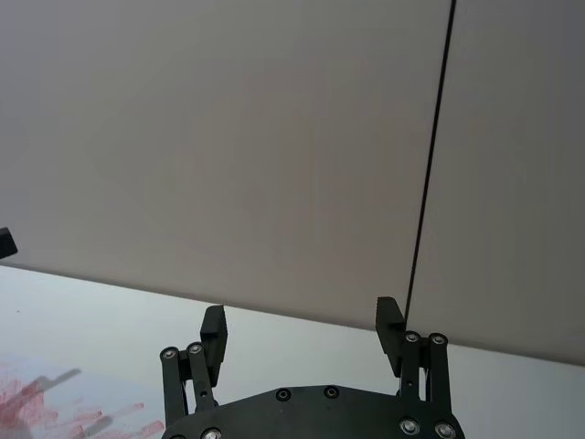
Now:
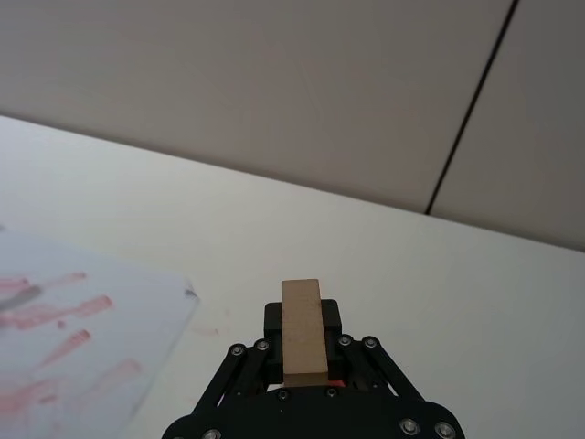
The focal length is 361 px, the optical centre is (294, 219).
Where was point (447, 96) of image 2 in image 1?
[398, 243]
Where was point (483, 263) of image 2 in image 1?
hidden
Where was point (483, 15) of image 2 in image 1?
[408, 193]
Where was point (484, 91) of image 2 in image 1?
[423, 238]
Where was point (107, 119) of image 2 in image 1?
[150, 275]
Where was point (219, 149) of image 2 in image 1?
[237, 291]
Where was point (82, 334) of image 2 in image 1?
out of view
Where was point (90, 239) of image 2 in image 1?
[145, 374]
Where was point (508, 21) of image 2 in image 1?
[426, 195]
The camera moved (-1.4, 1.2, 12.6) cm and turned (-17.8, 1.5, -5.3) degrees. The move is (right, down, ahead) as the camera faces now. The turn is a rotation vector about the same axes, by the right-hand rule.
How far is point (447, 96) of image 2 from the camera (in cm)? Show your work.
In image 1: (398, 243)
Lens distortion: small
Corrected for the turn = (398, 243) rotated by (17.8, -1.5, 5.3) degrees = (393, 139)
Disparity in x = 393 − 447 = -54 px
Pixels from centre = 393 − 294 = 99 px
Depth = (focal length × move right − pixels from centre × move ahead) / disparity = (361 × (-1.4) − 99 × 12.6) / (-54) = (-505.4 − 1247.4) / (-54) = -1752.8 / (-54) = 32.5 cm
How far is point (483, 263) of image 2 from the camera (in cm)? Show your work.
In image 1: hidden, so can't triangulate
Depth ≈ 34.1 cm
